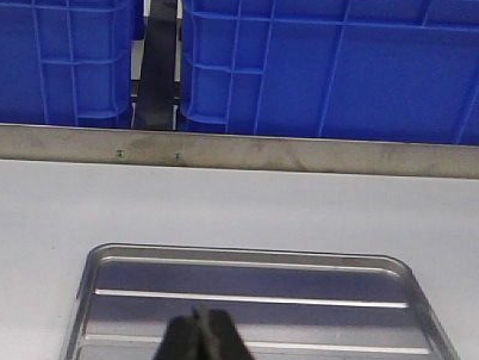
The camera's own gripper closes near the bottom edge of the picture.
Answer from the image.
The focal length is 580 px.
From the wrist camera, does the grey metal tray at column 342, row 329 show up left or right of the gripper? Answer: right
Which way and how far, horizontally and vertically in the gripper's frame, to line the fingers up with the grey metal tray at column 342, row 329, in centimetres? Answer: 9.5 cm right / 13.8 cm down
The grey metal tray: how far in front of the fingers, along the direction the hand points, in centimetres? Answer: approximately 22.0 cm
